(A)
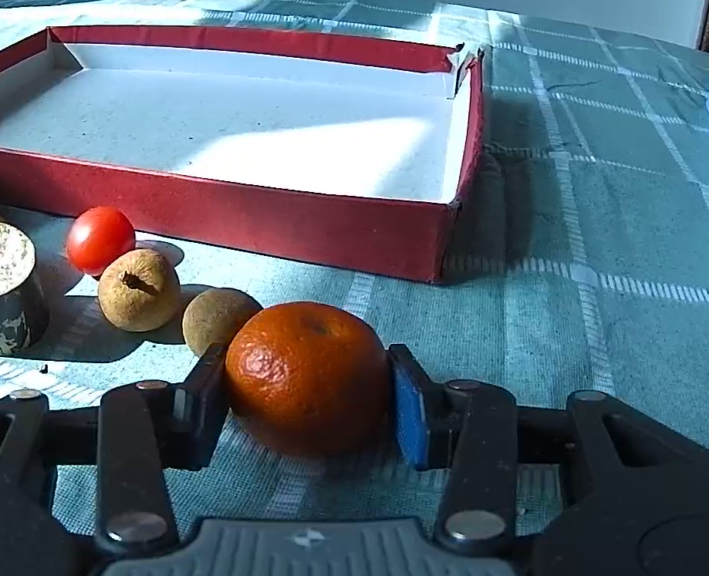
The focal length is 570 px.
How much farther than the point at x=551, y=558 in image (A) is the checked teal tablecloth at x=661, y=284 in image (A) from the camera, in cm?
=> 17.0 centimeters.
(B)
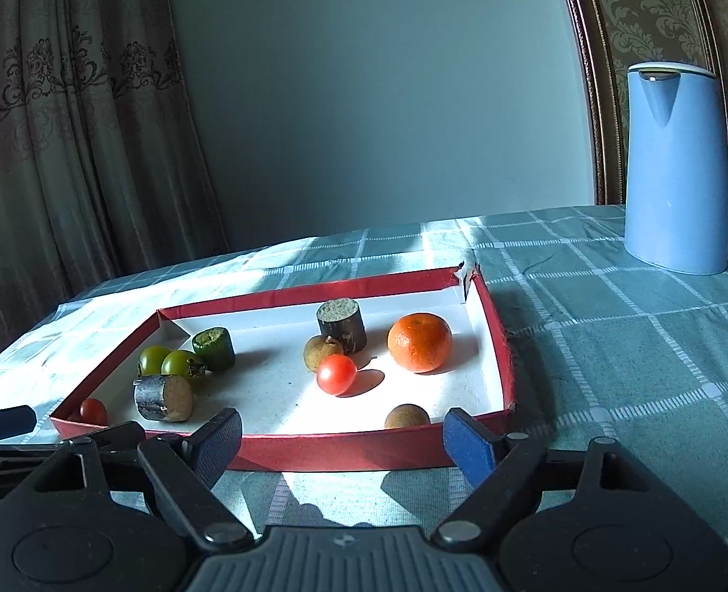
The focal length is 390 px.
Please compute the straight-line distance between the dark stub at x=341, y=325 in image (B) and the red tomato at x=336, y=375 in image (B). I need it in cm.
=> 4.7 centimeters.
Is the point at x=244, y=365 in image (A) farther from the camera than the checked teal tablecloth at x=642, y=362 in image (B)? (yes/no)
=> No.
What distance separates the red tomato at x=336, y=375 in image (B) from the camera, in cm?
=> 25.6 centimeters.
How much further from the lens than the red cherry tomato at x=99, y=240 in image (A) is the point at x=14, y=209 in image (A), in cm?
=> 3.5 centimeters.
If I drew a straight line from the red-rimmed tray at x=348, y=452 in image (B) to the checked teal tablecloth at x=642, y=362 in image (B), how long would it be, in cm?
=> 20.7 centimeters.
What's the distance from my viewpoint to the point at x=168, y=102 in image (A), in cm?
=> 33.1 centimeters.
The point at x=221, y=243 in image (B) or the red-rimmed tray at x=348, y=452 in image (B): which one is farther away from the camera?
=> The point at x=221, y=243 in image (B).
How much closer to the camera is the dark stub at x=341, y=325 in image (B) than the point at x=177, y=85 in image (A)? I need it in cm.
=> 5.9 centimeters.
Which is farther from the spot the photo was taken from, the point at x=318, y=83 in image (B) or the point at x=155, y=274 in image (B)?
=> The point at x=318, y=83 in image (B).
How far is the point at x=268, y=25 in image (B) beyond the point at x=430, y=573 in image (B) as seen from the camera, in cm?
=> 97.2 centimeters.
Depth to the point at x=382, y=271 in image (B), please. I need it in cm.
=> 46.1 centimeters.
